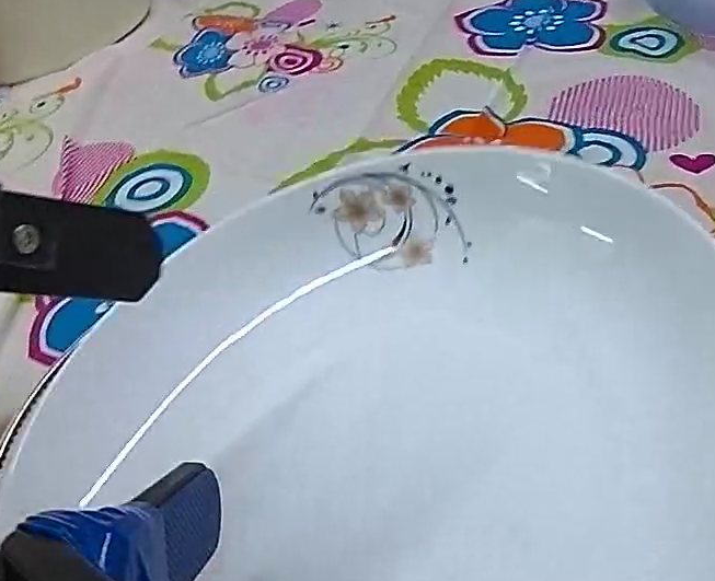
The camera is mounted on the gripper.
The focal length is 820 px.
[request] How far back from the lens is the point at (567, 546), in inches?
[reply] around 5.7 in
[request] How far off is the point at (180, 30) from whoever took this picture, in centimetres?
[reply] around 46.3 cm
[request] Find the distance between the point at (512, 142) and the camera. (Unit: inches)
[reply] around 12.5 in
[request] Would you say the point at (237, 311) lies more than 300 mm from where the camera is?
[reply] no
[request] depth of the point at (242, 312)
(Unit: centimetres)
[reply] around 20.4 cm
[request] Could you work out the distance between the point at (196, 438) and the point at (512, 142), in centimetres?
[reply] around 18.8 cm
